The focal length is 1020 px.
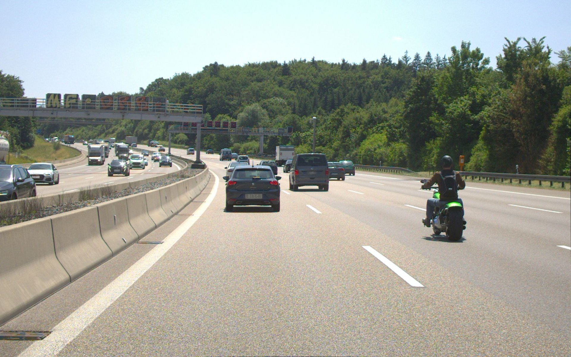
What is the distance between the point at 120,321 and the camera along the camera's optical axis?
31.7 feet

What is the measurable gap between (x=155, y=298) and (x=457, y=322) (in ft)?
11.4

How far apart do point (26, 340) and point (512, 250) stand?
1052cm

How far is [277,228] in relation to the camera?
75.3 feet

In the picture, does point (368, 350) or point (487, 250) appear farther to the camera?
point (487, 250)

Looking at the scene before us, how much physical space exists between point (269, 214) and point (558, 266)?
47.7ft

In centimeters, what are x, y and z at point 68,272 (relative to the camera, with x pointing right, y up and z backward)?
(-261, -117, -1235)

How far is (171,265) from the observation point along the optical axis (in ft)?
48.3

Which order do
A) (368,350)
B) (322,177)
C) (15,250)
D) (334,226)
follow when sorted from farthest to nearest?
(322,177)
(334,226)
(15,250)
(368,350)

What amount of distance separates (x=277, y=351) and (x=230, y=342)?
2.09 feet

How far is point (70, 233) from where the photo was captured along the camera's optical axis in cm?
1325

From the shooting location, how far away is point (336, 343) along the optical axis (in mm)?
8599

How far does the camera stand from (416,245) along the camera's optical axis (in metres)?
18.3

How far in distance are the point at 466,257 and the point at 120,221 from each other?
231 inches

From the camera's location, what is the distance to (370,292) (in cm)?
1185

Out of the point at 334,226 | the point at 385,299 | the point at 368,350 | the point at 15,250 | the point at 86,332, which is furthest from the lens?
the point at 334,226

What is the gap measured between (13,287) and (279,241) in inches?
371

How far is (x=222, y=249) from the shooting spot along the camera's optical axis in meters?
17.4

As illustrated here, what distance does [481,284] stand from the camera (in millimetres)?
12624

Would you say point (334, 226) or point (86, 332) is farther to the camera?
point (334, 226)

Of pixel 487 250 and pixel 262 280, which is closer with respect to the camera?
pixel 262 280

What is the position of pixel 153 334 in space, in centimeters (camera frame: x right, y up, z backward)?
(-114, -139, -888)

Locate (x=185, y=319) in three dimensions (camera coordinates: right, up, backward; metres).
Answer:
(-0.93, -1.37, -9.67)
